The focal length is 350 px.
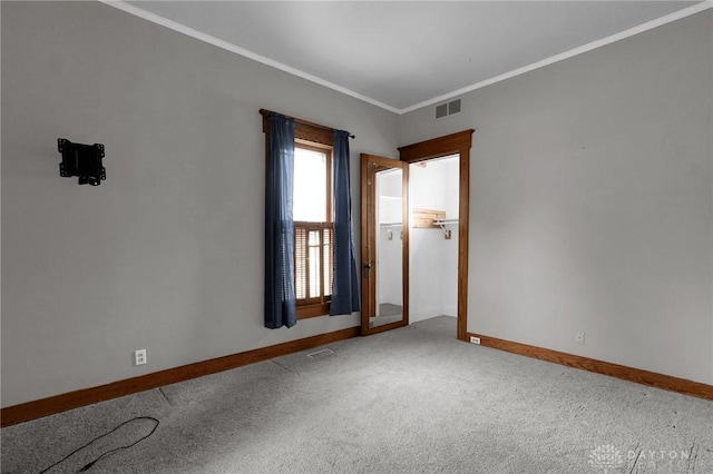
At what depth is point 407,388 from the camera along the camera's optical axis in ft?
9.09

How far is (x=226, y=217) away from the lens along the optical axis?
126 inches

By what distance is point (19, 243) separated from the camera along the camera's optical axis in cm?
226

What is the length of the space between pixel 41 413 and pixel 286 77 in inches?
136

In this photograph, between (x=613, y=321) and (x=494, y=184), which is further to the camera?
(x=494, y=184)

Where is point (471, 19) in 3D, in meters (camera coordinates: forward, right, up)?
(2.82, 0.94, 1.78)

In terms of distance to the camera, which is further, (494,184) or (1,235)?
(494,184)

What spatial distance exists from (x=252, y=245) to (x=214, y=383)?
125 cm

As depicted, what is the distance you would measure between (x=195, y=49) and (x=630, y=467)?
13.9ft

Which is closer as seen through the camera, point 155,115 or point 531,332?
point 155,115

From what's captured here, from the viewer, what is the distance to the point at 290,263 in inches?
136

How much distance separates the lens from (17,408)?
2.24 m

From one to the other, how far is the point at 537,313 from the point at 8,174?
4453mm

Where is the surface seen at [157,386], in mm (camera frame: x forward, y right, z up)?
(2793, -1610, -1213)

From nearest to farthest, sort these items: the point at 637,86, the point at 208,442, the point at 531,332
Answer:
the point at 208,442, the point at 637,86, the point at 531,332

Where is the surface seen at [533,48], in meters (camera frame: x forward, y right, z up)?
(3.25, 1.66, 1.78)

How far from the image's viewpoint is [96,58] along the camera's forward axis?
2.55m

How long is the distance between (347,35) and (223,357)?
311 cm

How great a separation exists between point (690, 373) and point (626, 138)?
1.96 m

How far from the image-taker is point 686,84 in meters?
2.72

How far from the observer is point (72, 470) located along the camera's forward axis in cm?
179

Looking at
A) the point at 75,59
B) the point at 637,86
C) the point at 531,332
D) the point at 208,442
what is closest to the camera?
the point at 208,442

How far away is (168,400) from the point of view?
2.58m
